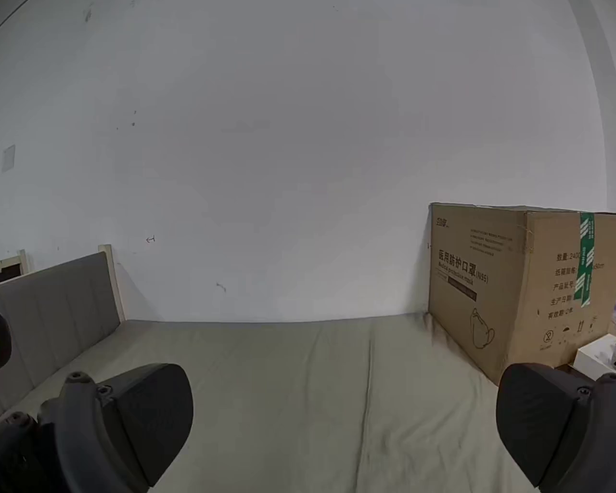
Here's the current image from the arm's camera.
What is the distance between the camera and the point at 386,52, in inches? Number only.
38.2
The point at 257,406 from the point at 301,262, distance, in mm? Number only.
626
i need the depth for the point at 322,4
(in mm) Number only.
937
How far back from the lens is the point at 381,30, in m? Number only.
0.949
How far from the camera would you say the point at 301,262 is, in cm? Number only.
114.3
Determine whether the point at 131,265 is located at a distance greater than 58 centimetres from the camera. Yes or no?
Yes
